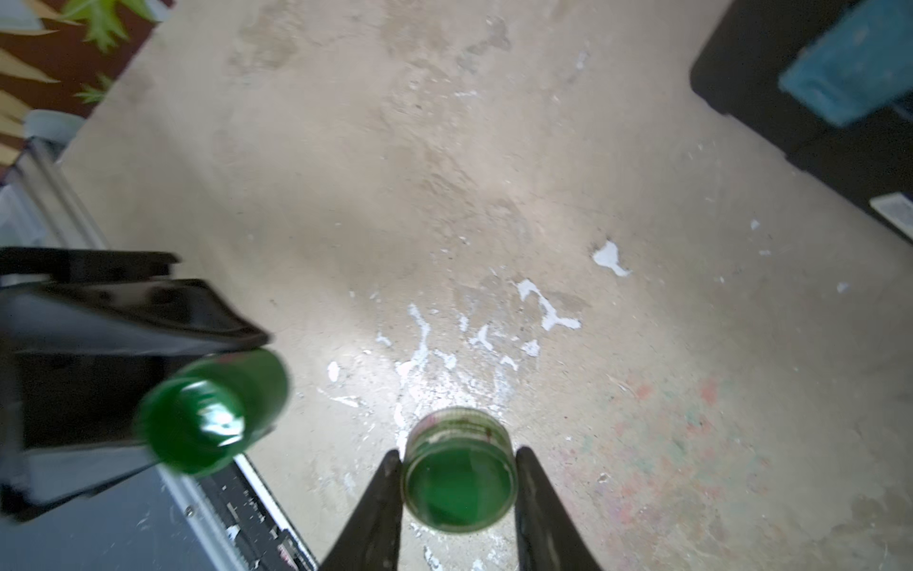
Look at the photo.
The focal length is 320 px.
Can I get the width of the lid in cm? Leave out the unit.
3.0
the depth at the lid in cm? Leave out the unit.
8.4
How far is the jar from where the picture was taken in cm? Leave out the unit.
9.9
